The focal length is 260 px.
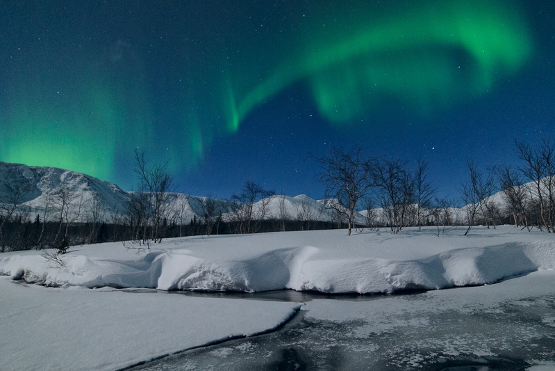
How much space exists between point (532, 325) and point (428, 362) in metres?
3.89

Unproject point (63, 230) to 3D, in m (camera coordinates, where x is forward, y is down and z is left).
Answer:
(75.20, 11.84, 56.82)

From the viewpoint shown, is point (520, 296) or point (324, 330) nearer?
point (324, 330)

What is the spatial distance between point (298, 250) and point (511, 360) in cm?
1043

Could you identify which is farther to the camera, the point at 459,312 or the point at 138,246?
the point at 138,246

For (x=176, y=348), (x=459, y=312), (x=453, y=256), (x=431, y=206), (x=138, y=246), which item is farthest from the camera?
(x=431, y=206)

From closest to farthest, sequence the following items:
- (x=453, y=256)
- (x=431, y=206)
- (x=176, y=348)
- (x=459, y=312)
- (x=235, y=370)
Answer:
(x=235, y=370) < (x=176, y=348) < (x=459, y=312) < (x=453, y=256) < (x=431, y=206)

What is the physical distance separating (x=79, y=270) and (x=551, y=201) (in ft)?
109

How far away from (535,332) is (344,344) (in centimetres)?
469

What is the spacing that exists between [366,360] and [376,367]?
33cm

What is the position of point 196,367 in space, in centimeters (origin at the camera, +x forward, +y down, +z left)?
(555, 368, 158)

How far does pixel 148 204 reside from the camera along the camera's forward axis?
24.3 meters

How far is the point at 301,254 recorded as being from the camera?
565 inches

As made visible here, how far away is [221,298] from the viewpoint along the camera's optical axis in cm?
1135

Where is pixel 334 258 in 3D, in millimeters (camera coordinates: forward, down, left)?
(12693, 3629, -2926)

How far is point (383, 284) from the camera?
11.2 meters

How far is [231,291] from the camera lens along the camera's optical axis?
13028 millimetres

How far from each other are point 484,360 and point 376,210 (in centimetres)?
3665

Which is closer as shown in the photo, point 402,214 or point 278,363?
point 278,363

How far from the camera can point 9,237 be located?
1829 inches

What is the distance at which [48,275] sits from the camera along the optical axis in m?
16.1

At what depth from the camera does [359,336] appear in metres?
6.46

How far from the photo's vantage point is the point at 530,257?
1262 centimetres
